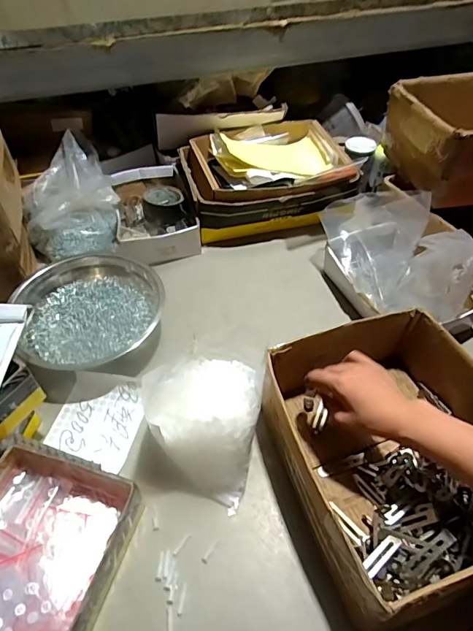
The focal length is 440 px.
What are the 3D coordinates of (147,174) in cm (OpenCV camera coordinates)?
(-20.0, -31.7, 98.7)

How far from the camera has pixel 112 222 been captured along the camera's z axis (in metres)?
0.880

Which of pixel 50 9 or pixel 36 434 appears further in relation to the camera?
pixel 50 9

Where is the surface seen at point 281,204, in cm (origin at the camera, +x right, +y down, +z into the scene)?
(8.9, -21.9, 86.4)

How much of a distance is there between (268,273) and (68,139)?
0.466 meters

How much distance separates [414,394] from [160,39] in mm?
785

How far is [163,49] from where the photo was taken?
84.8 centimetres

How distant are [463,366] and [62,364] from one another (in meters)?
0.575

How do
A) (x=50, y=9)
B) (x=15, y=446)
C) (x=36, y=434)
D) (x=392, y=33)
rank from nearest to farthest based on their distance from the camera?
(x=15, y=446) < (x=36, y=434) < (x=50, y=9) < (x=392, y=33)

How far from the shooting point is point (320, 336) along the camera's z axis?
1.976 ft

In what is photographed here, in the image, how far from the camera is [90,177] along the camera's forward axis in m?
0.843

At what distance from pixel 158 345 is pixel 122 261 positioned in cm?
15.5

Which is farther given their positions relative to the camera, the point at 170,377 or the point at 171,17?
the point at 171,17

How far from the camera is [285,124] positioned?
0.991 m

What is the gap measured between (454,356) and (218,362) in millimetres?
318

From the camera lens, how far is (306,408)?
0.655 meters

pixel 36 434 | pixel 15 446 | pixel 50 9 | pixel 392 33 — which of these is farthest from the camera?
pixel 392 33

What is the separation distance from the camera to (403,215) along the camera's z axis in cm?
73.5

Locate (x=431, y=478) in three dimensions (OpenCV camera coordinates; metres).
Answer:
(0.248, 0.208, 0.559)

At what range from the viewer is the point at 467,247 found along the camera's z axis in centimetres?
65.5

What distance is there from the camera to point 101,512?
0.540 meters

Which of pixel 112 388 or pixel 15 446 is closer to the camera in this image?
pixel 15 446

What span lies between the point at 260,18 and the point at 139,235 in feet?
1.539
